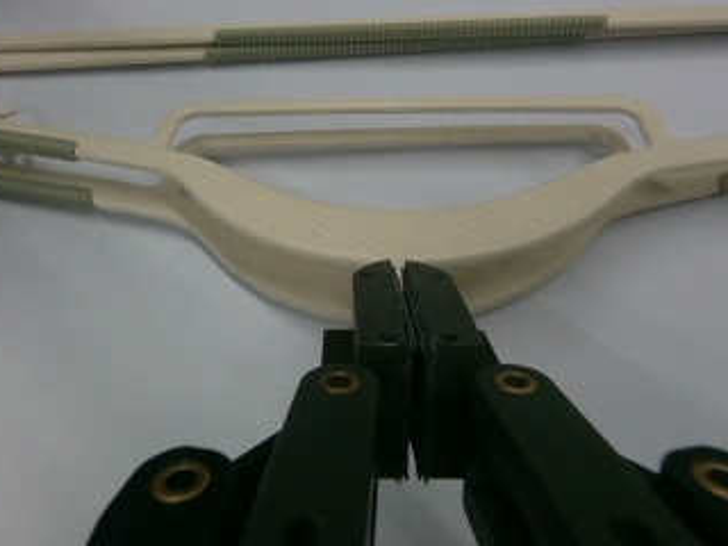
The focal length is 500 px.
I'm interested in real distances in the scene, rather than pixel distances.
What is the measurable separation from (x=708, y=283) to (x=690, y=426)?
0.043m

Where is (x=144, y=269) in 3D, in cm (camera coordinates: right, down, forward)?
(-7.0, -0.1, 15.5)

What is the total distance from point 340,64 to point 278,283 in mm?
105

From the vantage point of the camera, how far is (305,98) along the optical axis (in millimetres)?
181

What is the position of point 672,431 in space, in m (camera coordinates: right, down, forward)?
(0.077, 0.039, 0.123)

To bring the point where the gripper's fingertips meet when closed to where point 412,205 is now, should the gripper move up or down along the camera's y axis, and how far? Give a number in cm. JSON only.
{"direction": "up", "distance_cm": 2.8}

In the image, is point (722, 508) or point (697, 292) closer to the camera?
point (722, 508)

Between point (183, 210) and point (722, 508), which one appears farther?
point (183, 210)

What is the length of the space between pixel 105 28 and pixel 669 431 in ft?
0.856

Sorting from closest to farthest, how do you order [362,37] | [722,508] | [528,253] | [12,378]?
[722,508] → [528,253] → [12,378] → [362,37]

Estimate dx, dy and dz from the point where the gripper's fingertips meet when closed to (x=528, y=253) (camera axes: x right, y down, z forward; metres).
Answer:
(0.032, -0.011, 0.006)

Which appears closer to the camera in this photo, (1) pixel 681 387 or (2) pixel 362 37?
(1) pixel 681 387

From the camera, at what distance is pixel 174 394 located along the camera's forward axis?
13.5cm

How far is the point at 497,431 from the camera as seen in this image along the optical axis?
6.3 centimetres

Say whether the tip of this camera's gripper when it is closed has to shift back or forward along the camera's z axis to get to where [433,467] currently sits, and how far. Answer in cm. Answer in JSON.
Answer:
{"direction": "back", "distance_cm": 3.5}

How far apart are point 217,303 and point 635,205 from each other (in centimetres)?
13.0

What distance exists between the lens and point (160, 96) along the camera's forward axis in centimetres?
19.3

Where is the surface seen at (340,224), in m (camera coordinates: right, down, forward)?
(-0.006, -0.011, 0.114)

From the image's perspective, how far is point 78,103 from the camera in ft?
0.640

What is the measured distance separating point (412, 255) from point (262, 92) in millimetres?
117

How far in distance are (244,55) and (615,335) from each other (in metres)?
0.169

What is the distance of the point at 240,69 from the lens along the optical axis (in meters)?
0.199

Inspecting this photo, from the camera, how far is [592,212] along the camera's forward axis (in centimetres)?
11.5

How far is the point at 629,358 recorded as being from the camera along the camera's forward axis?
0.133 metres

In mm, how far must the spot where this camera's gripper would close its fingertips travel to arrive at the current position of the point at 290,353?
41

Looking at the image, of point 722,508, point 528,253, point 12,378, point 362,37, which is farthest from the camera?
point 362,37

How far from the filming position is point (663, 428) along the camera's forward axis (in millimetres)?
124
